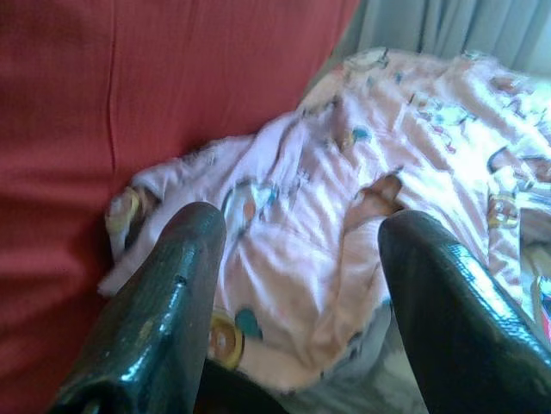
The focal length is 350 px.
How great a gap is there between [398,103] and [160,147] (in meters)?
0.717

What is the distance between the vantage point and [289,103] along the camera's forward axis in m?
0.834

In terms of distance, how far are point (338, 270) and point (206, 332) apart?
0.449m

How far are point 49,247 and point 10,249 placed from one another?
4.6cm

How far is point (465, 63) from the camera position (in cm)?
125.3

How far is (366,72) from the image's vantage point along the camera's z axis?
1.229 meters

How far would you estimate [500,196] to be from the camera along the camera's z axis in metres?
0.593

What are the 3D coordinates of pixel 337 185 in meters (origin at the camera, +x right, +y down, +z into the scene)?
(0.121, -0.043, 0.682)

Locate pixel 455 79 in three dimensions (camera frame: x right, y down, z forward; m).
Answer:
(0.607, -0.435, 1.166)

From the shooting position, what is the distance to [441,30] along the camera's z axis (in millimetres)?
1447

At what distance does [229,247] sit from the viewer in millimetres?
544

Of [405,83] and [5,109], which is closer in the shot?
[5,109]

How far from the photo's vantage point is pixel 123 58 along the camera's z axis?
1.131 feet

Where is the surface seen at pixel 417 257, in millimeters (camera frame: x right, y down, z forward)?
(33, 11, 80)

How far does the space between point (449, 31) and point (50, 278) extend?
1649 millimetres

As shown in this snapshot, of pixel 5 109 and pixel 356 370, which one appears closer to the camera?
pixel 5 109

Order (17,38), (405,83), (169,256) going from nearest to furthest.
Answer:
(169,256), (17,38), (405,83)

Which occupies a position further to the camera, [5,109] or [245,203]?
[245,203]

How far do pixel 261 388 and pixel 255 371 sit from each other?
28 mm

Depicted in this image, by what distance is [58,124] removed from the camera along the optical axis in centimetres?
33.0

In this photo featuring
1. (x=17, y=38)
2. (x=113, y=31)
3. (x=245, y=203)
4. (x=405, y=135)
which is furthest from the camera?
(x=405, y=135)

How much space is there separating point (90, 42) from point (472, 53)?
1.612 m

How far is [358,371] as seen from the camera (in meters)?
0.434
